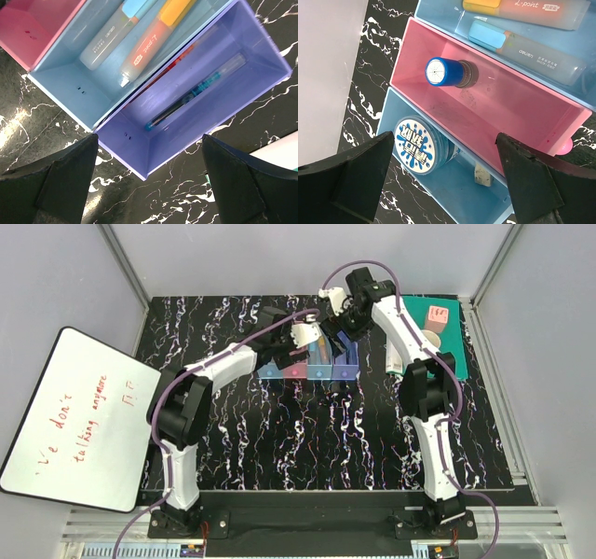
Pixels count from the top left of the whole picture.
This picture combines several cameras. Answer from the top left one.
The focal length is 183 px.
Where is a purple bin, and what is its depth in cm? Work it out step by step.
Location: (260, 51)
Edges: (106, 150), (267, 33)
Span in pixels = sqrt((267 - 106)**2 + (150 - 33)**2) = 199 px
True span ~ 16.6 cm
Depth = focal length * true span / span in pixels = 183 * 16.6 / 199 = 15.3 cm
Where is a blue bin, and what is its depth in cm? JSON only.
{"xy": [65, 74], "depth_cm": 19.4}
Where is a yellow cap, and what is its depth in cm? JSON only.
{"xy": [173, 11], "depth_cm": 17.6}
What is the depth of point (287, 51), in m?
0.20
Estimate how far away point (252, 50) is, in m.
0.17
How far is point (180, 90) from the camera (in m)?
0.22
